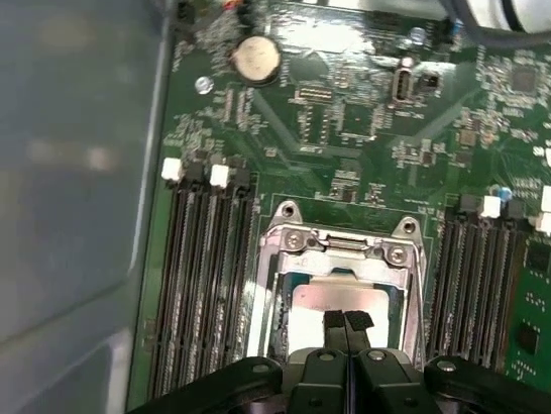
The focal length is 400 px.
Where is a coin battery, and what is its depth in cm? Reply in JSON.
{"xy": [254, 57], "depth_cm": 17.9}
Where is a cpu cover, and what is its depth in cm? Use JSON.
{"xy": [267, 283], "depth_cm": 18.2}
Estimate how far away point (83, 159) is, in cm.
13.2
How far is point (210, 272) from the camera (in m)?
0.183
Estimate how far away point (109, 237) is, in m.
0.156
